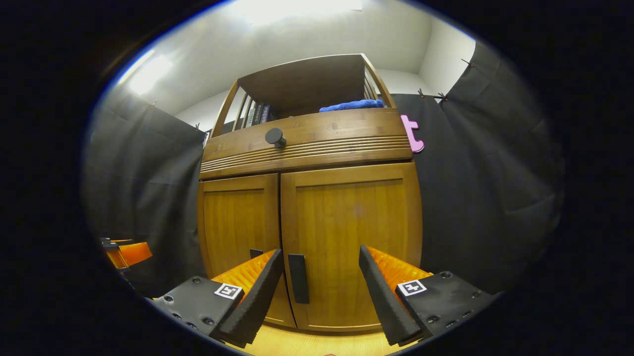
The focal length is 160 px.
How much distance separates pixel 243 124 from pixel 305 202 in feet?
1.94

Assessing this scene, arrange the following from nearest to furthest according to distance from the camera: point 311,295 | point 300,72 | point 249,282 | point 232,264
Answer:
point 249,282
point 311,295
point 232,264
point 300,72

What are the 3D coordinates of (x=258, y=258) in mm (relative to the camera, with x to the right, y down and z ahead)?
(-53, 78, 119)

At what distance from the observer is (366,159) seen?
299 millimetres

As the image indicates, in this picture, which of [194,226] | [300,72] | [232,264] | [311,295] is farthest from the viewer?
[194,226]

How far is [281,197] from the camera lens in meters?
0.32

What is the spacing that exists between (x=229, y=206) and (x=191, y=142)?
128.4 cm

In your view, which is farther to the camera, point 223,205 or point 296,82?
point 296,82

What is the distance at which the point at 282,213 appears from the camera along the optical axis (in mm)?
311

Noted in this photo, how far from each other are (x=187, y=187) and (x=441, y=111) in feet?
7.00

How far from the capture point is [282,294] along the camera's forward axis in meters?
0.28

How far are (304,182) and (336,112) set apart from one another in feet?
0.69

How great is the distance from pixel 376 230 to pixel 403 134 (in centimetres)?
23.4

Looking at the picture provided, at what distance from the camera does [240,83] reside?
591 millimetres

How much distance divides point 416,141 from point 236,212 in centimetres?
101.3

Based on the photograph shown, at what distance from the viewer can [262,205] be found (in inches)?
12.82

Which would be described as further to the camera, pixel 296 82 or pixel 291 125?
pixel 296 82

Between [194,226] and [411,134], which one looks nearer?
[411,134]

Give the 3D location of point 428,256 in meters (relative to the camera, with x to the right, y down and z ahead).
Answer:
(0.643, 0.492, 0.657)

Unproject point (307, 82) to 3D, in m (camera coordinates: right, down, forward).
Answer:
(-0.052, -0.545, 0.621)

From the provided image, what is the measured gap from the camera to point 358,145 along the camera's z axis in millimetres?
312

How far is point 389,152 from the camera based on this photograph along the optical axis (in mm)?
293

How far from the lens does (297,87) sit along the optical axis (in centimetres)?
65.7
